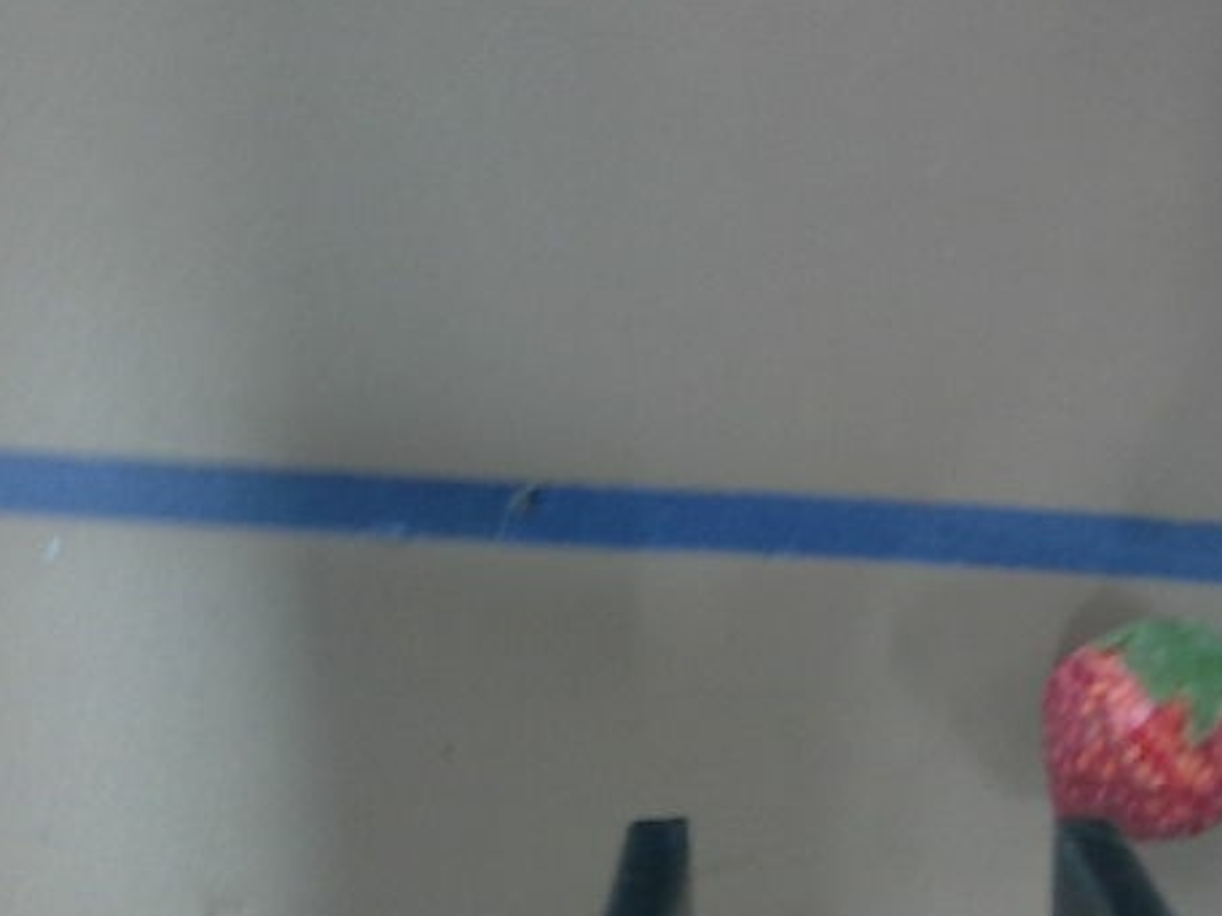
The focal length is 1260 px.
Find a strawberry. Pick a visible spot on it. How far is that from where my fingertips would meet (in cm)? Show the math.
Where the fingertips would meet: pixel (874, 893), depth ≈ 15.9 cm
Strawberry: pixel (1153, 710), depth ≈ 18.2 cm
Ahead = object depth - fingertip depth = 18.2 - 15.9 = 2.3 cm
Right of the fingertips ≈ 4.2 cm
Down from the fingertips ≈ -2.1 cm
Distance = sqrt(ahead^2 + right^2 + down^2) = sqrt(2.3^2 + 4.2^2 + (-2.1)^2) = 5.2 cm
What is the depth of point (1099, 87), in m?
0.18
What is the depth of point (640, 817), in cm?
20.8
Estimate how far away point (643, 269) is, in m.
0.18
